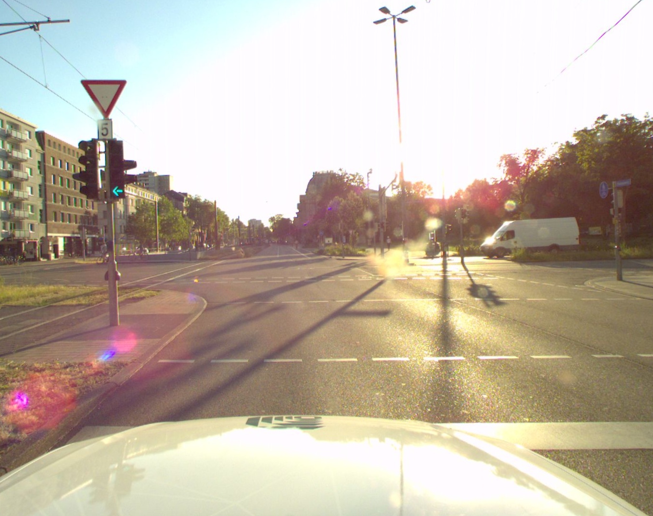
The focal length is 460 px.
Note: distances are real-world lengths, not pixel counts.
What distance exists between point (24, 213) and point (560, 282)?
225ft

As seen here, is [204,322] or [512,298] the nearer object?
[204,322]

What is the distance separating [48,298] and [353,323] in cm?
988

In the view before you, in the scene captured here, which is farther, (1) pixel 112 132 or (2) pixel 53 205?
(2) pixel 53 205

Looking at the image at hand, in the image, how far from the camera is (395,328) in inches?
320

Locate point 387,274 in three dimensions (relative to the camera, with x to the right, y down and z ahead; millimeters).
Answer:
(2530, 676, 20733)

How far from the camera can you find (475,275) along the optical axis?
1984 centimetres

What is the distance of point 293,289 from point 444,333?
7.71m

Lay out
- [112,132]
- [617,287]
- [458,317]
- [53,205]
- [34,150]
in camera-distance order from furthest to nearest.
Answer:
[53,205] → [34,150] → [617,287] → [458,317] → [112,132]

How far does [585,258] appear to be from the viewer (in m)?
27.5

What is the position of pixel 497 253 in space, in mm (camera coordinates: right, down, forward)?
(12412, -411, 35975)

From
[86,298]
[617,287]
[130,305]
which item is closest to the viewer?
[130,305]

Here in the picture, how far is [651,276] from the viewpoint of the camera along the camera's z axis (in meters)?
18.5

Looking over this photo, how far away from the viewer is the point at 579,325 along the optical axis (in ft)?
28.2

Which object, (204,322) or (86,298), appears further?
(86,298)

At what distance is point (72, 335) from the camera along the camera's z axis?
753 cm

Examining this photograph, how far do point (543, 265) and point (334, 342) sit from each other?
821 inches

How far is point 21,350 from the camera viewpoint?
6414 mm

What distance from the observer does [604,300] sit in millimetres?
12336

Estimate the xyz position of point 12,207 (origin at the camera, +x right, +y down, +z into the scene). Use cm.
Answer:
(-4531, -706, 6178)

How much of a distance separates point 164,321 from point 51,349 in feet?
8.40

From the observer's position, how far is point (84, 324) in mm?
8567

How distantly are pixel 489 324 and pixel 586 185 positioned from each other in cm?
5577
